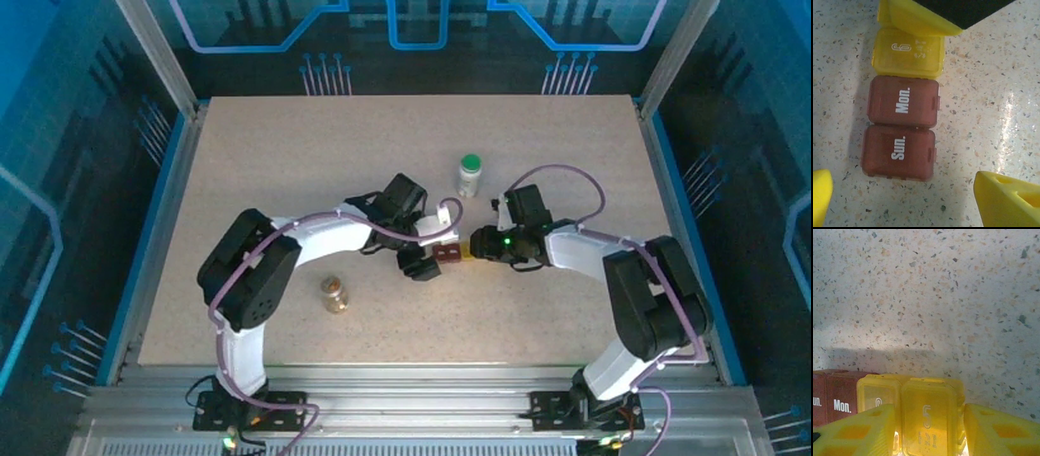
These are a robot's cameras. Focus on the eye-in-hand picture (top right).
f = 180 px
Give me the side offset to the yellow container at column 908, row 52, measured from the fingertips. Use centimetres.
right by 0.3 centimeters
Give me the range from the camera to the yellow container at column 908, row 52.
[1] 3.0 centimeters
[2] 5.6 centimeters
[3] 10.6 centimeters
3
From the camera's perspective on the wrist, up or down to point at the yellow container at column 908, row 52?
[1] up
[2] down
1
